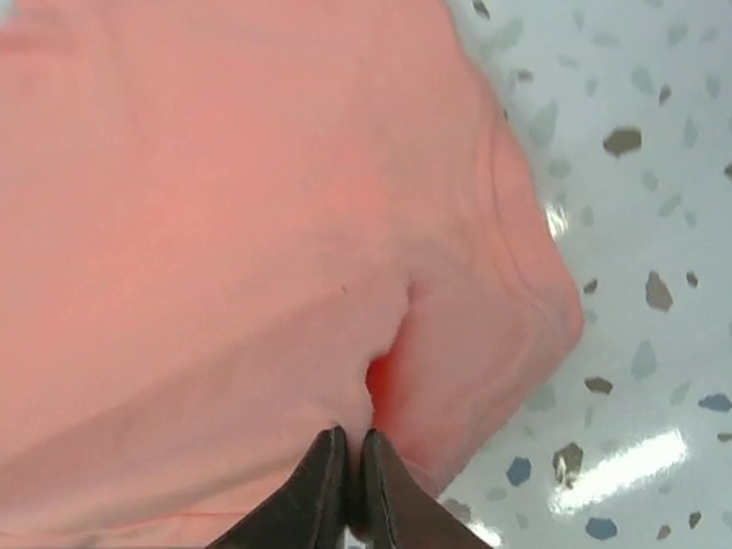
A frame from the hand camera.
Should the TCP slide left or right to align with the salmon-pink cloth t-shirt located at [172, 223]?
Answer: Left.
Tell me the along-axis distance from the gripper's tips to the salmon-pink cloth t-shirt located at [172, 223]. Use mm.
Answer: Approx. 199 millimetres.
